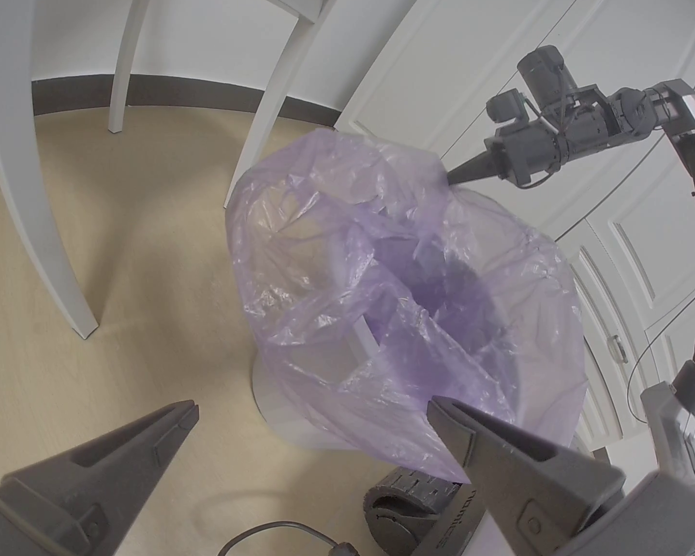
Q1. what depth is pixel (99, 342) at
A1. About 8.1 in.

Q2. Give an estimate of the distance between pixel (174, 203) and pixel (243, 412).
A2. About 14.7 in.

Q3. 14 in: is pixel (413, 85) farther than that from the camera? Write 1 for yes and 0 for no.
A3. 1

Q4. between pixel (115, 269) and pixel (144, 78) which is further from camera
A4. Pixel (144, 78).

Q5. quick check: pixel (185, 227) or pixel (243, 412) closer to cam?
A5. Pixel (243, 412).

